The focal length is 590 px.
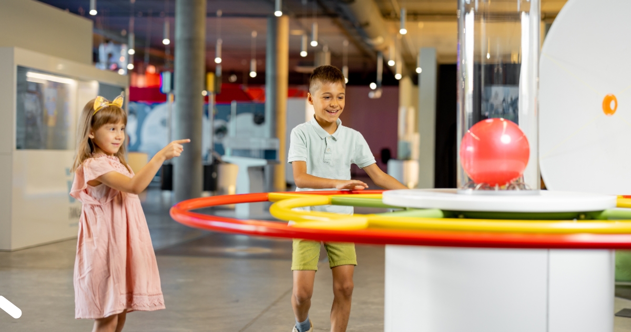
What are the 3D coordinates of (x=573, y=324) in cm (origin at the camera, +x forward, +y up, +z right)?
(176, -47, 77)

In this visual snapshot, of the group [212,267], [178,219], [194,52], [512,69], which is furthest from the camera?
[194,52]

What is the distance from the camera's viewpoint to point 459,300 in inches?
69.6

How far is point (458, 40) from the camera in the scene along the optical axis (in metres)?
2.42

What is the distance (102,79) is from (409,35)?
47.3 ft

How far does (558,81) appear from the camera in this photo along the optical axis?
5.29 metres

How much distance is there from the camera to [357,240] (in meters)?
1.21

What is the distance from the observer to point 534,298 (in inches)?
68.2

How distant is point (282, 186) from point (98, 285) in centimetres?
1457

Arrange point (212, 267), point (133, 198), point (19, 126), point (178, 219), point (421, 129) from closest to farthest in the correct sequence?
point (178, 219) < point (133, 198) < point (212, 267) < point (19, 126) < point (421, 129)

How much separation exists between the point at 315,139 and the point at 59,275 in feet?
11.3

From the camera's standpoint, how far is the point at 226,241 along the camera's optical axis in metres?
7.81

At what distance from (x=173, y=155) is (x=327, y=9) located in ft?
46.3

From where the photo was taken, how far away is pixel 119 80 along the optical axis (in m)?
8.93

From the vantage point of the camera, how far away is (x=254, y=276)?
17.9ft

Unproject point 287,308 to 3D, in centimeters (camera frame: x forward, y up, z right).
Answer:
(432, -104, -20)

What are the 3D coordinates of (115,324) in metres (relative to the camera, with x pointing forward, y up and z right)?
(2.75, -0.74, -0.93)

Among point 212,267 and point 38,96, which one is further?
point 38,96

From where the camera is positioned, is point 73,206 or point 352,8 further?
point 352,8

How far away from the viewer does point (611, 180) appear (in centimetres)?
478

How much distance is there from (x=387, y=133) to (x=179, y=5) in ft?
61.4

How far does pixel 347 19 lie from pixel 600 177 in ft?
36.1

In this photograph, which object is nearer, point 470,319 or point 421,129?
point 470,319
